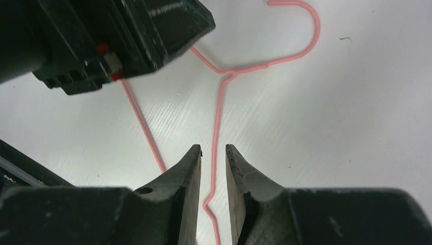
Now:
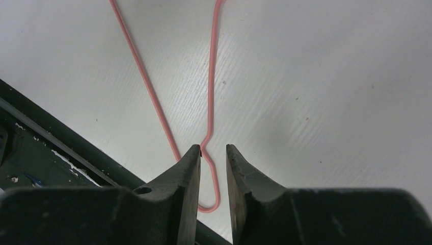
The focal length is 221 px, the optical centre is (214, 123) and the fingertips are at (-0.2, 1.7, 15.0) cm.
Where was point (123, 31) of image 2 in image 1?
[128, 97]
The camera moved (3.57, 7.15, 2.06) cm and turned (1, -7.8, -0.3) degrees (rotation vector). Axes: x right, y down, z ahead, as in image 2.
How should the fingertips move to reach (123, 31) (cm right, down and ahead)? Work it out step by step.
Match in image 1: (128, 97)
Lens distortion: small
Without the rotation = (128, 97) rotated by (-1, 7.8, 0.3) degrees = (161, 102)
Disparity in y = 102 − 31 = 71 px
Pixels from centre = 102 − 123 = -21 px
Depth = (focal length × move down − pixels from centre × move ahead) / disparity = (221 × 7.15 − (-21) × 2.06) / 71 = (1580.15 − (-43.26)) / 71 = 1623.41 / 71 = 22.9 cm
Right of the camera ≈ -9.6 cm
Down from the camera ≈ -9.6 cm
From the fingertips = (right, down, depth) − fingertips = (-9.6, -9.6, 22.9) − (-0.2, 1.7, 15.0) = (-9.4, -11.3, 7.9) cm
Between the fingers? no
